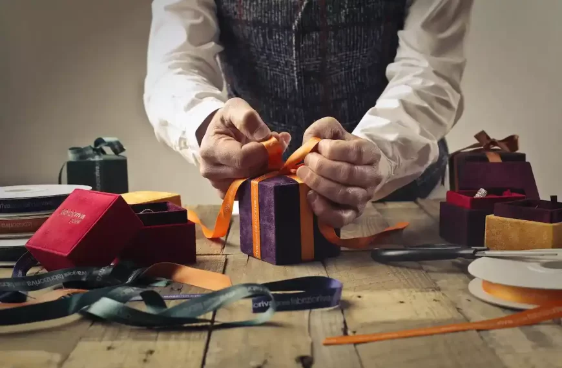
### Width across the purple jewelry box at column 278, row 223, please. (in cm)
9.4cm, roughly.

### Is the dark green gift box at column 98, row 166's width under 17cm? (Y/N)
Y

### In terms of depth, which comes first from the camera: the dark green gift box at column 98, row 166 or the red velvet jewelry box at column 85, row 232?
The red velvet jewelry box is in front.

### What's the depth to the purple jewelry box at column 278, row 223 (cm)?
Estimated at 96.5cm.

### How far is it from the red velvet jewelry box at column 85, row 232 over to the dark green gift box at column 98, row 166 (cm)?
That's roughly 40.7cm.

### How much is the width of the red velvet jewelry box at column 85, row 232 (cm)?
Looks like 7.6cm.

